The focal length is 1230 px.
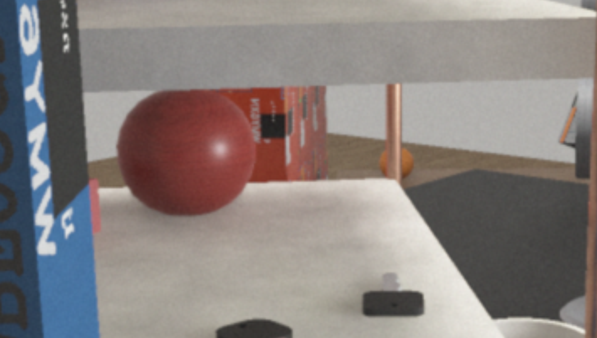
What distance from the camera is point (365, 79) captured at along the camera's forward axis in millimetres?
331

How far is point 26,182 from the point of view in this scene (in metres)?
0.231

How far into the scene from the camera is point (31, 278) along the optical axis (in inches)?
9.23

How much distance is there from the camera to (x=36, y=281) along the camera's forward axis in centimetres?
23.5
